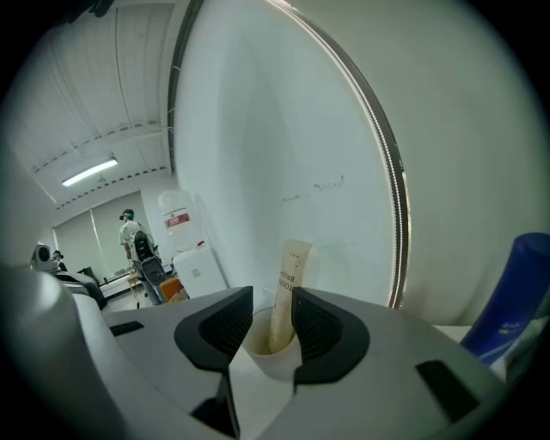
1. How far into the scene is the spot at (387, 254), counting from the camera?
A. 17.8 cm
B. 11.6 cm
C. 7.5 cm
B.
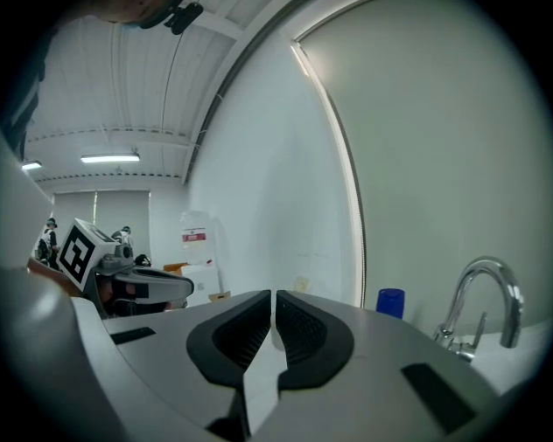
2. How far into the scene is the spot at (238, 202), counting from the camera?
A. 76.7 cm
B. 165.0 cm
C. 763.4 cm
D. 354.9 cm
A.
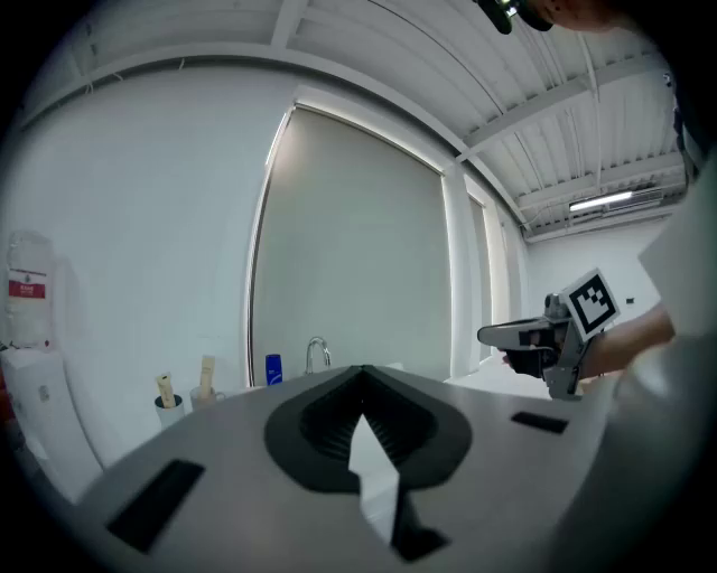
3. How far into the scene is the spot at (493, 285), counting from the camera?
A. 170.2 cm
B. 343.1 cm
A.
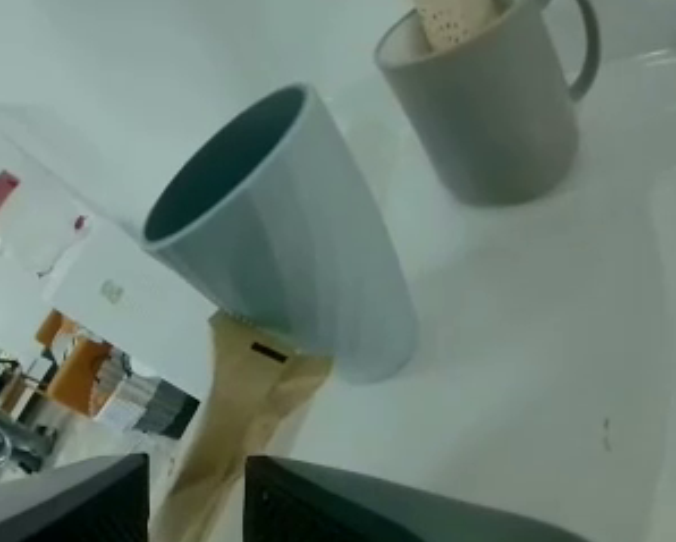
4. How far into the scene is the spot at (200, 200), counting from the camera?
A. 9.1 cm
B. 14.0 cm
C. 21.7 cm
B.
